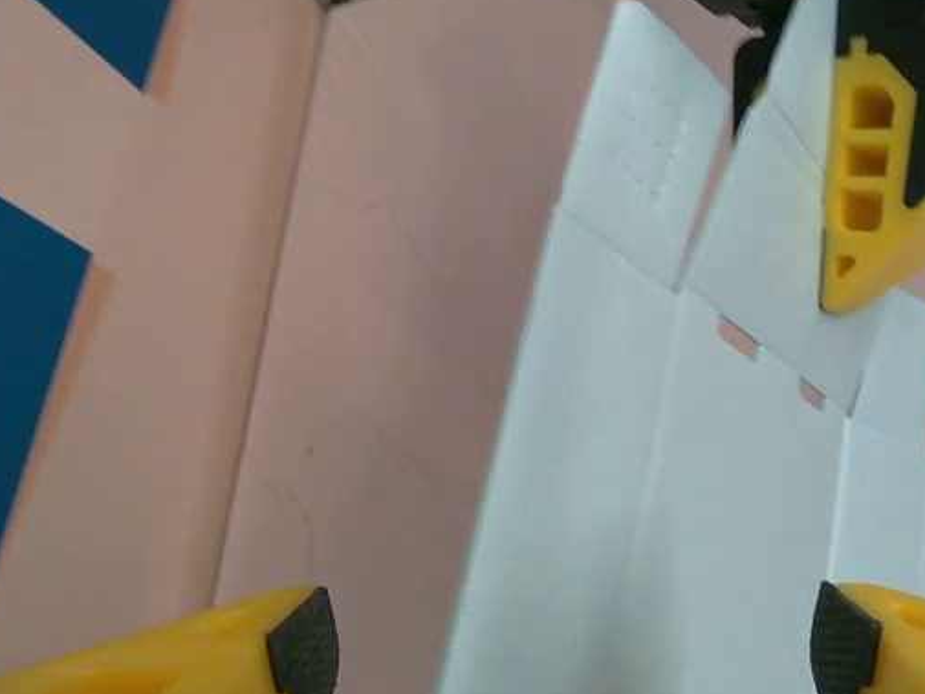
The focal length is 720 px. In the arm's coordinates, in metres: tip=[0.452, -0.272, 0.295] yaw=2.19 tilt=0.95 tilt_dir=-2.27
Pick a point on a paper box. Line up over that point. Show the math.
Paper box: at (709, 520)
Spot straight below the gripper: (686, 654)
Gap right in the image ≈ 0.008 m
Gap up in the image ≈ 0.028 m
Image right, in the arm's axes = (cos(yaw), sin(yaw)) = (cos(2.19), sin(2.19)) = (-0.580, 0.814)
Image up, in the arm's axes = (-sin(yaw), cos(yaw)) = (-0.814, -0.580)
Move = gap right × image right + gap up × image up = 0.008 × (-0.580, 0.814) + 0.028 × (-0.814, -0.580) = (-0.027, -0.010) m
New position = tip + move = (0.452, -0.272) + (-0.027, -0.010) = (0.425, -0.282) m
Length of the move = √((-0.027)² + (-0.010)²) = 0.029 m
Lined up already (within 0.02 m)? 0.029 ≥ 0.02, so no
